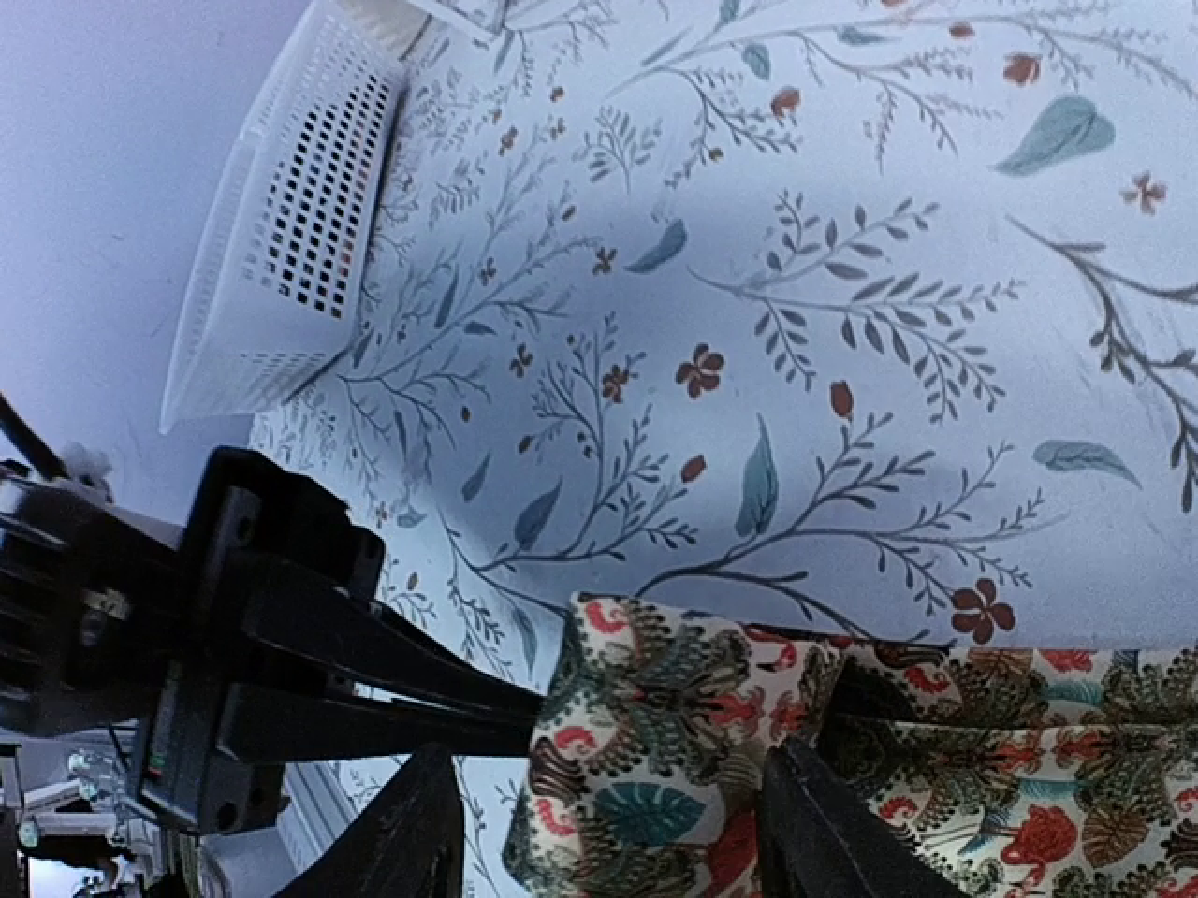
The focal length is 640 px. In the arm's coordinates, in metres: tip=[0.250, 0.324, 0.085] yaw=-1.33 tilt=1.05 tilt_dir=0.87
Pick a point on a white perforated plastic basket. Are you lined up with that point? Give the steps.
White perforated plastic basket: pixel (276, 275)
Spot straight below the gripper: (627, 767)
Error right in the image: about -0.269 m
Error up in the image: about 0.234 m
Image right, in the arm's axes = (cos(yaw), sin(yaw)) = (cos(-1.33), sin(-1.33)) = (0.238, -0.971)
Image up, in the arm's axes = (-sin(yaw), cos(yaw)) = (0.971, 0.238)
Move = error right * image right + error up * image up = -0.269 * (0.238, -0.971) + 0.234 * (0.971, 0.238) = (0.163, 0.317) m
New position = tip + move = (0.250, 0.324) + (0.163, 0.317) = (0.413, 0.641) m
Length of the move = sqrt(0.163^2 + 0.317^2) = 0.356 m
Lined up (within 0.02 m)? 0.356 >= 0.02, so no
